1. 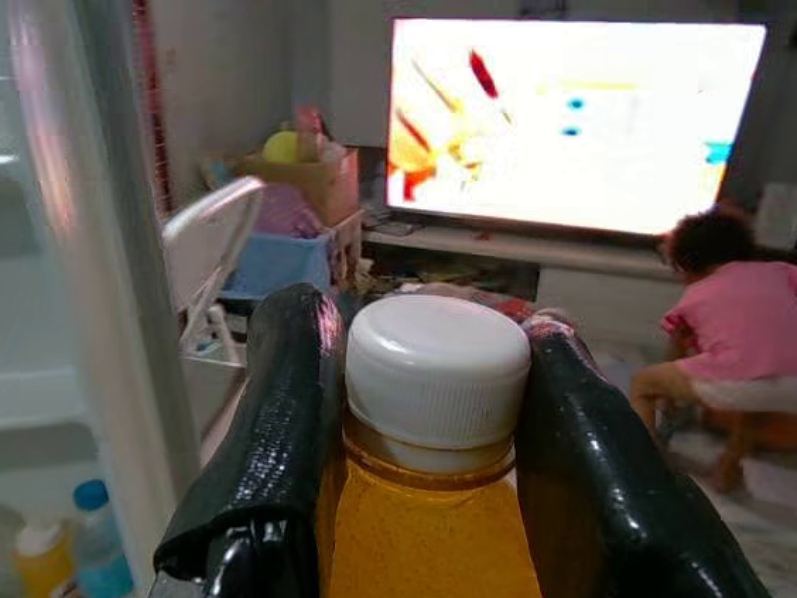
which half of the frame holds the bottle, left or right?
left
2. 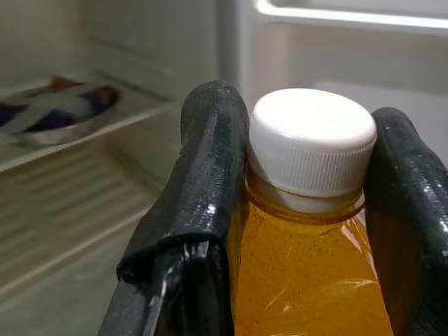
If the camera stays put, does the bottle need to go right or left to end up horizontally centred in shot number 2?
left
